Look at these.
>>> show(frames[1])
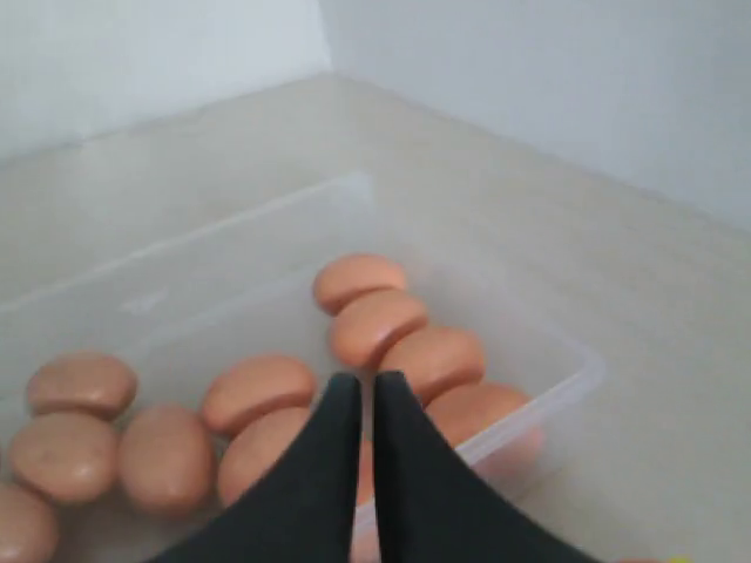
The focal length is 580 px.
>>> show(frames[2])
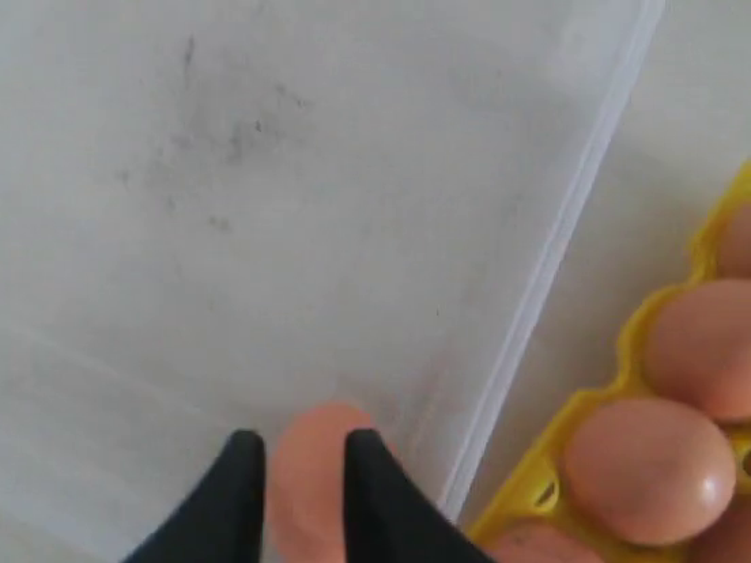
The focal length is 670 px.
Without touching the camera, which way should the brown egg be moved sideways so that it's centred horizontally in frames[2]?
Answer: left
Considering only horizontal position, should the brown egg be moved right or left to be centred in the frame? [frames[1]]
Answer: right
